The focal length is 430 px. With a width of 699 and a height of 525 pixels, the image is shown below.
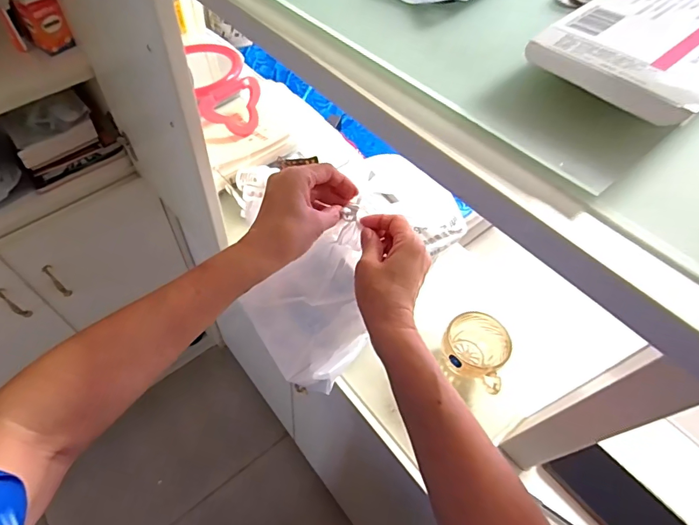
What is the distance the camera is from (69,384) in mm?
286

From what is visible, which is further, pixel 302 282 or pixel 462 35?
pixel 302 282

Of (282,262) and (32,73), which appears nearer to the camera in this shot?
(282,262)

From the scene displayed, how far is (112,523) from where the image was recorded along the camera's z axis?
125.8 centimetres

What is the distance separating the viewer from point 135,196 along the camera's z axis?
2.703 ft

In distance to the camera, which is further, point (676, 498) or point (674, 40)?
point (676, 498)

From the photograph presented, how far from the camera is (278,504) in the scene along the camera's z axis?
1299 millimetres

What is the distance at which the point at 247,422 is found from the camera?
1381 mm

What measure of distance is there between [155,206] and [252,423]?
842mm

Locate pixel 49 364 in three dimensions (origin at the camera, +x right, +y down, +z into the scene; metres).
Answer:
(-0.224, 0.076, 0.288)

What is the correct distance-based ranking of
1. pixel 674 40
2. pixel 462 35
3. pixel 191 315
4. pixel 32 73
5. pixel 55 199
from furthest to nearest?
1. pixel 55 199
2. pixel 32 73
3. pixel 191 315
4. pixel 462 35
5. pixel 674 40

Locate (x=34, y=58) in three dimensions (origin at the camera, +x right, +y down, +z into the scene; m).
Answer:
(-0.524, -0.338, 0.643)

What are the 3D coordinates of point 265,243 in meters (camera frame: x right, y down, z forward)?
(-0.077, -0.016, 0.370)

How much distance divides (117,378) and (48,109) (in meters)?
0.675

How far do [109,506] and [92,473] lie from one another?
4.92 inches

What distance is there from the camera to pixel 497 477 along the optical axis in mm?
330

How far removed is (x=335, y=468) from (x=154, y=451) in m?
0.615

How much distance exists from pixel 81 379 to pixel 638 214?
0.352 m

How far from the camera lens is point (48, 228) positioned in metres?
0.751

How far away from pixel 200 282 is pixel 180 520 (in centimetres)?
118.9

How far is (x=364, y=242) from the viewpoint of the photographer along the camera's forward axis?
44.3cm

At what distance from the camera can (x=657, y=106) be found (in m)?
0.212

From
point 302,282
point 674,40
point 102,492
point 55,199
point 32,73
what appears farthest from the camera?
point 102,492
